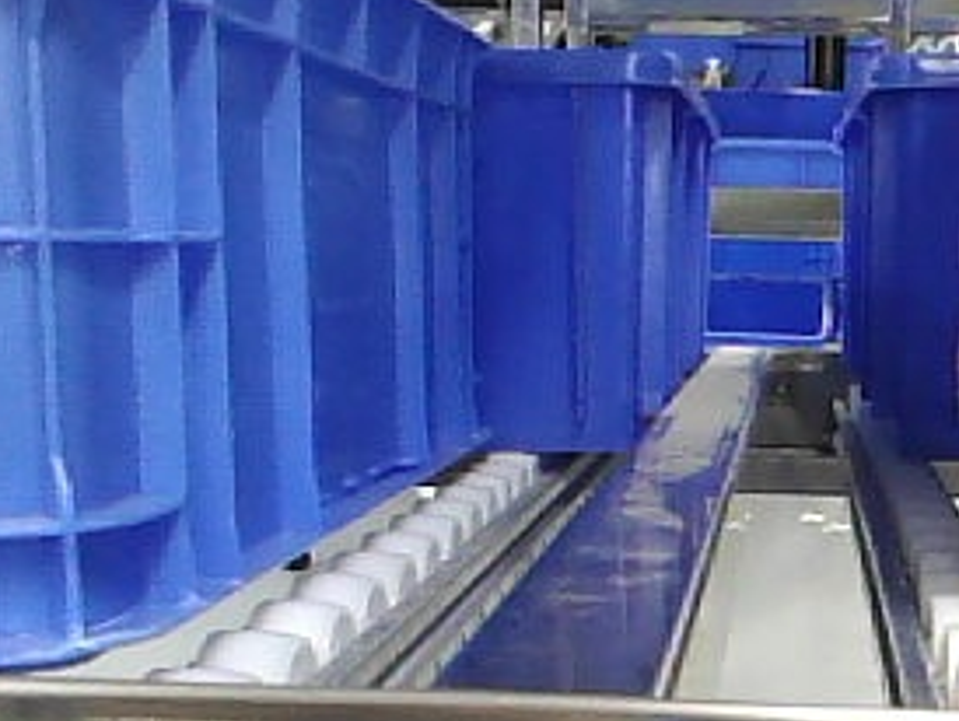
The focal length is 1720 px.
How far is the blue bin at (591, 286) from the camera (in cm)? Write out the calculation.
Actual size ≈ 16.9 cm
Edge pixels: (591, 50), (591, 449)
Size in pixels = 449 - 50 = 399 px
Distance = focal length × actual size / size in pixels = 1720 × 16.9 / 399 = 72.9 cm
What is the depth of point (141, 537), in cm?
34.8
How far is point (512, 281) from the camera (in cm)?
73.0
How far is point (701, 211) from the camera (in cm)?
102.8
